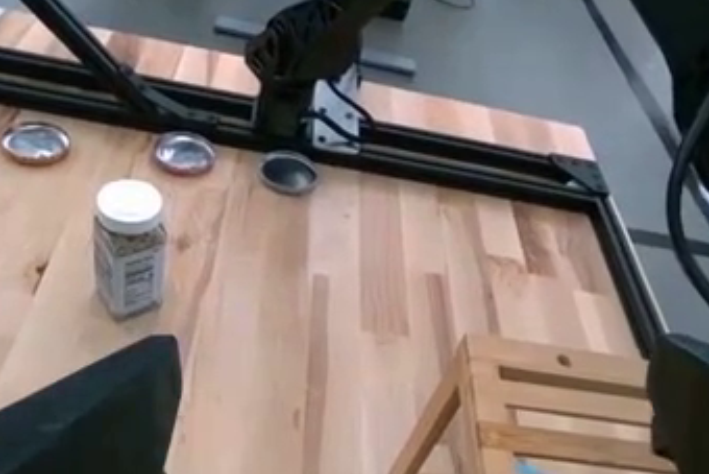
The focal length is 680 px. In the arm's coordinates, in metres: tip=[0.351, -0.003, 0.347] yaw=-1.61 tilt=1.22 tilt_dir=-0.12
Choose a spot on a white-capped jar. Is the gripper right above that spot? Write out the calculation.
White-capped jar: at (130, 247)
Spot straight below the gripper: below the image
Offset right in the image ≈ -0.112 m
Offset up in the image ≈ 0.292 m
Image right, in the arm's axes = (cos(yaw), sin(yaw)) = (cos(-1.61), sin(-1.61)) = (-0.039, -0.999)
Image up, in the arm's axes = (-sin(yaw), cos(yaw)) = (0.999, -0.039)
Move = offset right × image right + offset up × image up = -0.112 × (-0.039, -0.999) + 0.292 × (0.999, -0.039) = (0.296, 0.101) m
Target = tip + move = (0.351, -0.003) + (0.296, 0.101) = (0.647, 0.098) m
Length of the move = √(0.296² + 0.101²) = 0.313 m
Lined up (within 0.02 m)? 0.313 ≥ 0.02, so no
